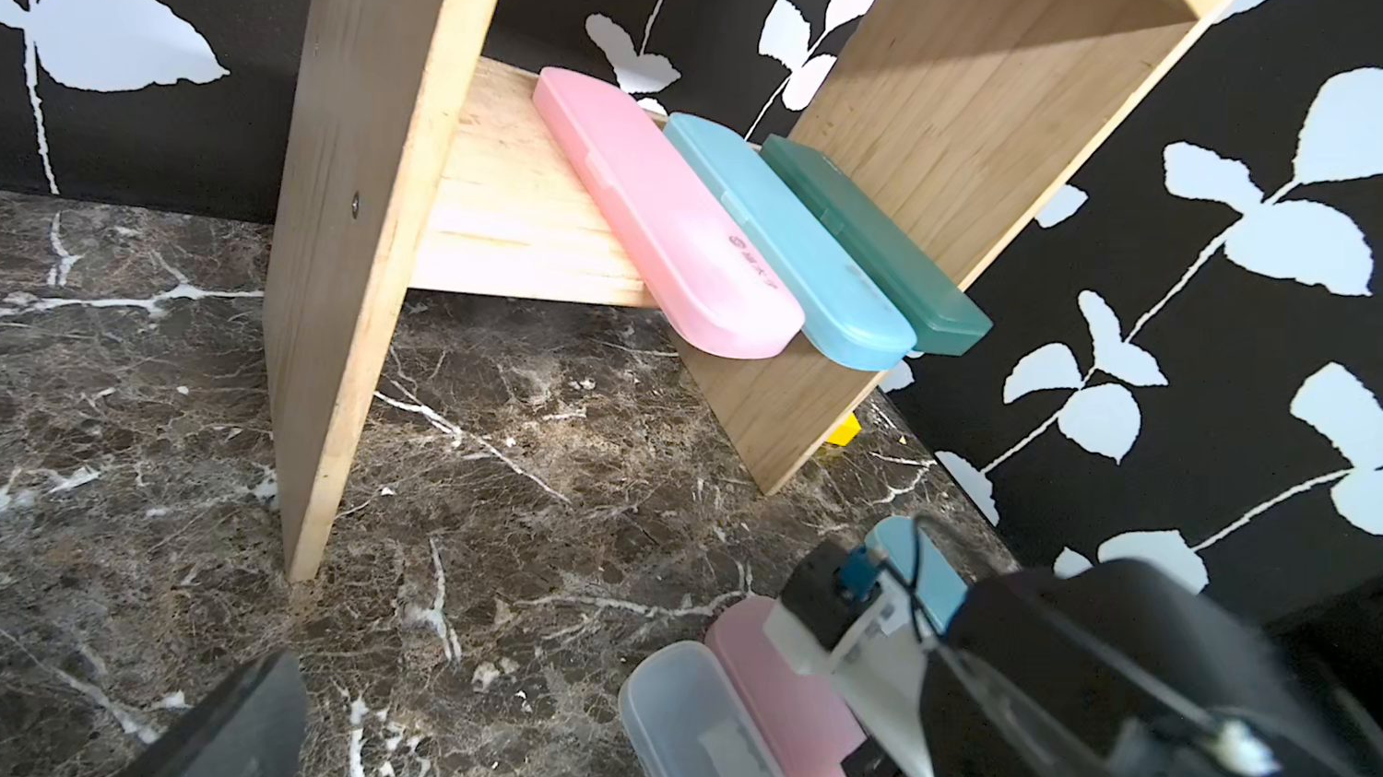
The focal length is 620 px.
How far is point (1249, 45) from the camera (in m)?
0.62
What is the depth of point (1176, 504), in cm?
64.8
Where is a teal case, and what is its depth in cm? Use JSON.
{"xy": [948, 321], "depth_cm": 36.6}
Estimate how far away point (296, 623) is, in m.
0.32
